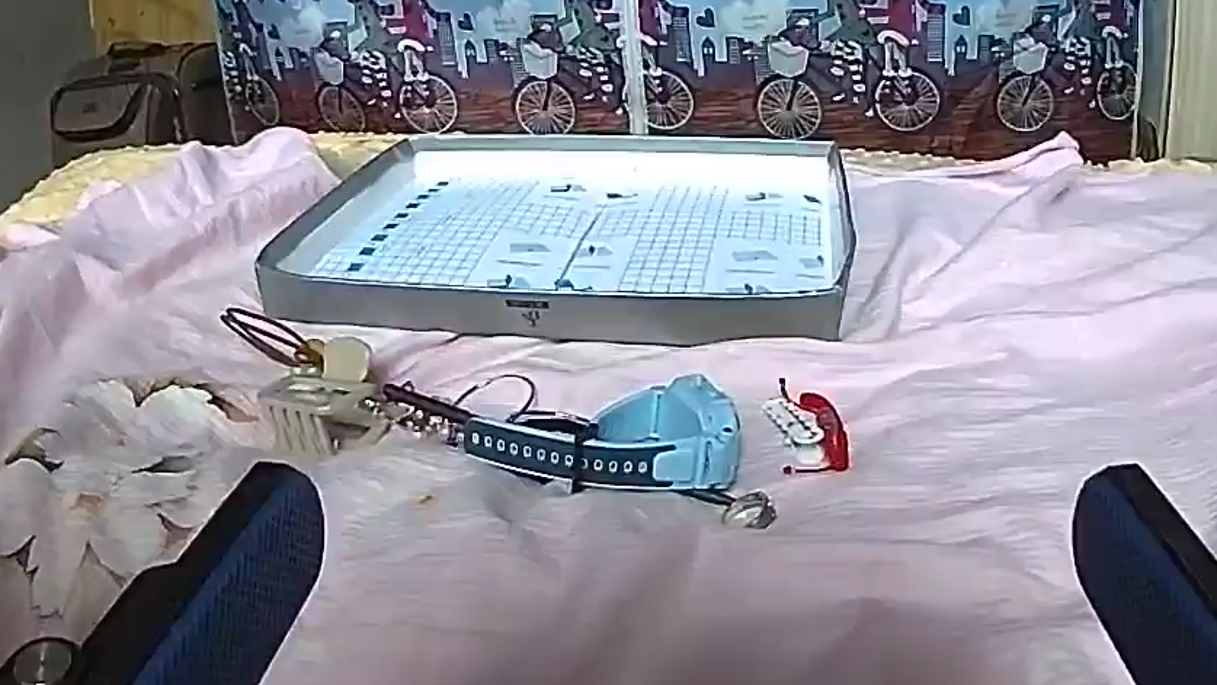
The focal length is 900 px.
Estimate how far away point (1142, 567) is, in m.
0.09
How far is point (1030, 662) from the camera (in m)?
0.23
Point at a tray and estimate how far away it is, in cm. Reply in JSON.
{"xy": [556, 317], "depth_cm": 46.8}
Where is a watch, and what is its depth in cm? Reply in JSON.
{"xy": [672, 441], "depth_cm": 34.9}
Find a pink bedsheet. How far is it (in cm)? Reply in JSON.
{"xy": [1006, 368], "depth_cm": 42.1}
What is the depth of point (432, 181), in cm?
68.9
